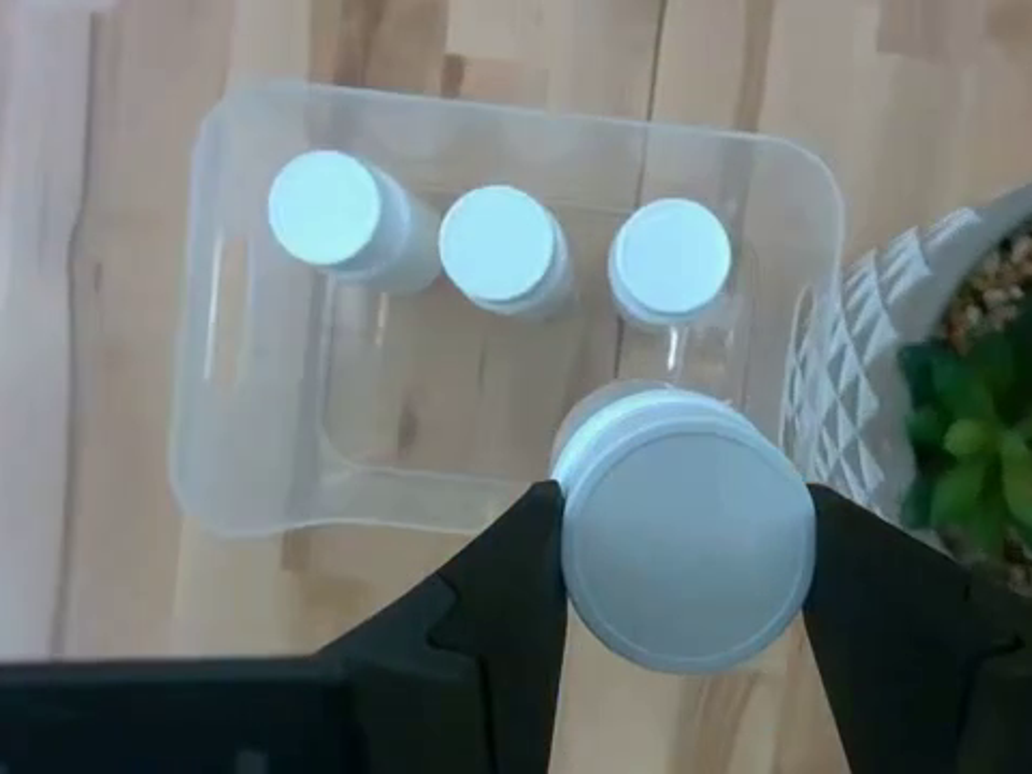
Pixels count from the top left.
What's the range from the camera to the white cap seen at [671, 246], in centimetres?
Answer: From the viewpoint of this photo, the white cap seen at [671, 246] is 22.1 centimetres away.
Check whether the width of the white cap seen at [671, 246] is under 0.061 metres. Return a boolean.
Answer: True
